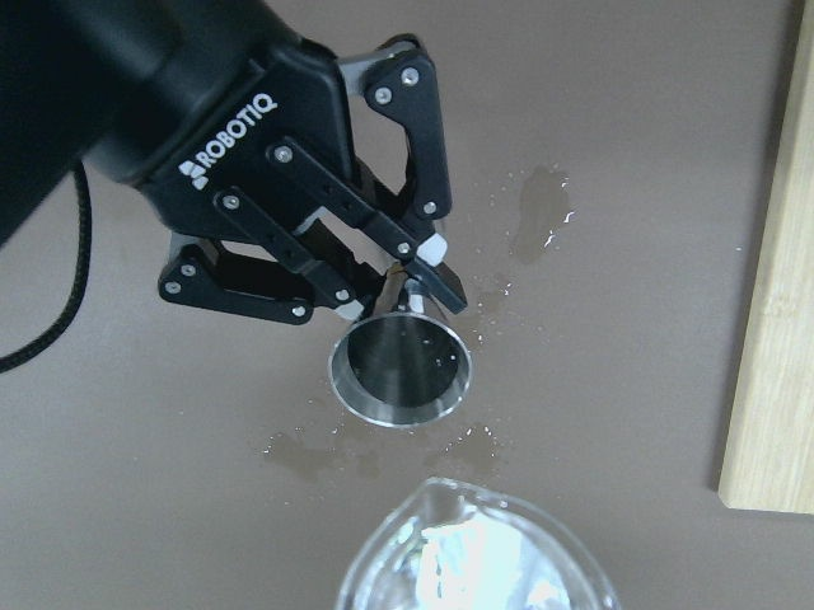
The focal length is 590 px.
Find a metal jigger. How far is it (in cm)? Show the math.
Location: (400, 367)
Edge pixels: (364, 419), (442, 312)
Size in the image = √((442 − 364)² + (419 − 312)²) = 132 px
True size ≈ 4.9 cm
Distance from the camera = focal length × true size ÷ size in the image = 590 × 4.9 ÷ 132 = 21.9 cm
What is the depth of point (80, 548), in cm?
50.5
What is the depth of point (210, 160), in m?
0.199
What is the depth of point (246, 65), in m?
0.182
